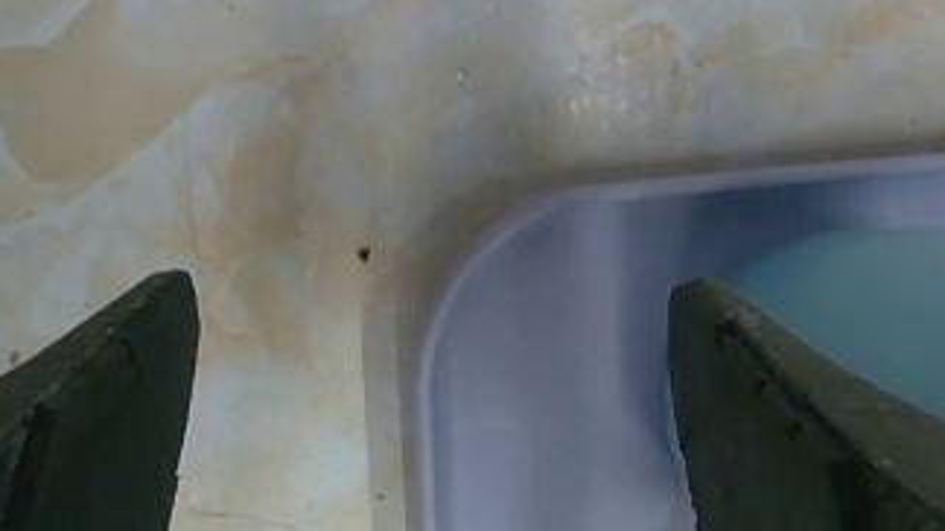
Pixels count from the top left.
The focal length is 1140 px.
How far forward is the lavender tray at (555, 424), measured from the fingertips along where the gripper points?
2.2 centimeters
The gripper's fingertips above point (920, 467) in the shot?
yes
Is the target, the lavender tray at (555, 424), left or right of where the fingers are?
right
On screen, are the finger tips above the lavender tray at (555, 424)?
yes
